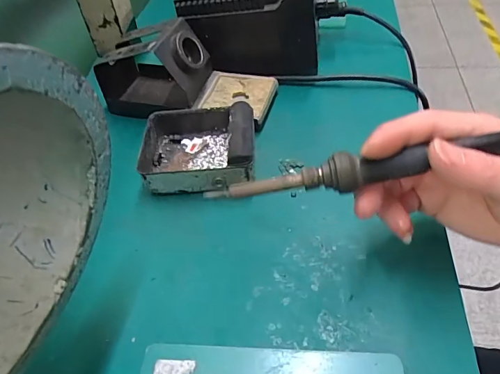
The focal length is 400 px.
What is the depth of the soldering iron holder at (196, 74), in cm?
39.6
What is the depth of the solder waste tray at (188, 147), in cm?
34.0
